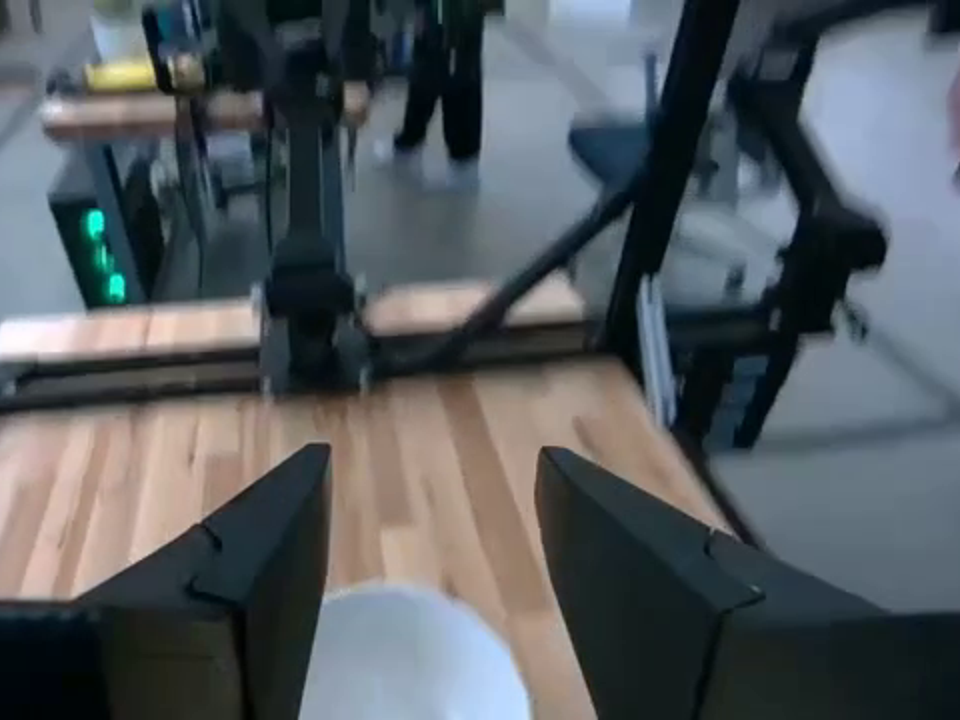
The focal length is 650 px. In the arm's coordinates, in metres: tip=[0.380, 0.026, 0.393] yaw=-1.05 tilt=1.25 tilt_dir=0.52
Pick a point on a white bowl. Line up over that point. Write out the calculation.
White bowl: at (411, 661)
Going straight down, the gripper lands: below the image
Offset right in the image ~ -0.005 m
Offset up in the image ~ 0.123 m
Image right, in the arm's axes = (cos(yaw), sin(yaw)) = (cos(-1.05), sin(-1.05)) = (0.498, -0.867)
Image up, in the arm's axes = (-sin(yaw), cos(yaw)) = (0.867, 0.498)
Move = offset right * image right + offset up * image up = -0.005 * (0.498, -0.867) + 0.123 * (0.867, 0.498) = (0.104, 0.066) m
Target = tip + move = (0.380, 0.026) + (0.104, 0.066) = (0.484, 0.092) m
Distance to move = sqrt(0.104**2 + 0.066**2) = 0.123 m
Lined up already (within 0.02 m)? 0.123 >= 0.02, so no
